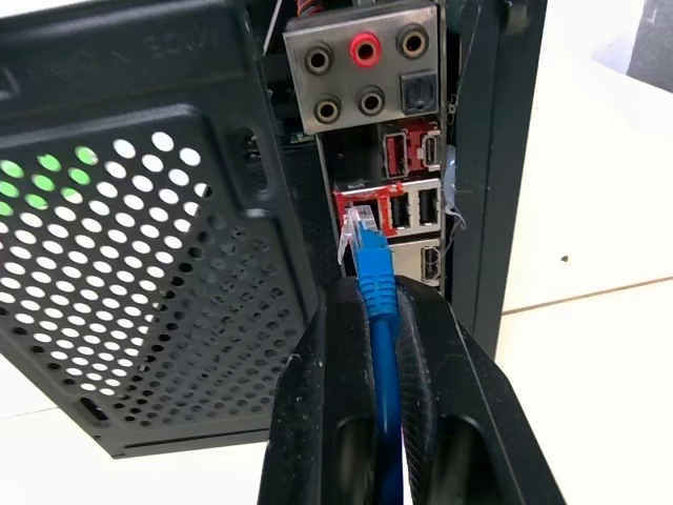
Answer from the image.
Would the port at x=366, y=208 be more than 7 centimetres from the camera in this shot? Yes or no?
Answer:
yes
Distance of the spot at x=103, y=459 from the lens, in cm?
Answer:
20.8
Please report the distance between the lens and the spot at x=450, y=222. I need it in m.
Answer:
0.142
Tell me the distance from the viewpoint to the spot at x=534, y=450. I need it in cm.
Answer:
5.6
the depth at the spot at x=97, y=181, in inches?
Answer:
4.6
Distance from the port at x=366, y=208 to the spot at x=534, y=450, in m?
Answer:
0.087
